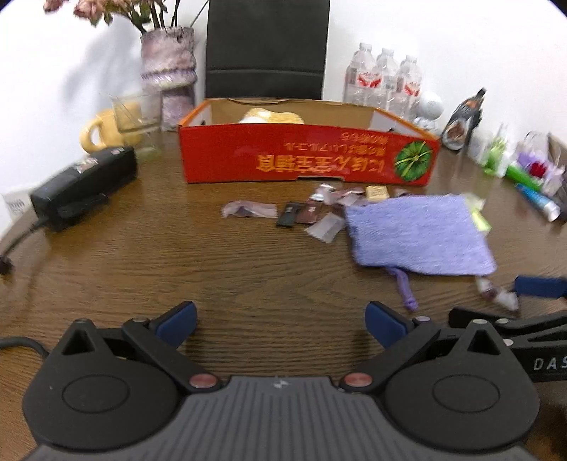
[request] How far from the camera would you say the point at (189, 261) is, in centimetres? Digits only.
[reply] 19.6
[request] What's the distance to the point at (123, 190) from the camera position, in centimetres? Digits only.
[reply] 28.6
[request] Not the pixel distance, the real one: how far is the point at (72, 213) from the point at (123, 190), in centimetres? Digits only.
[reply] 8.4
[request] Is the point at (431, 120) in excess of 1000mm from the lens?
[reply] no
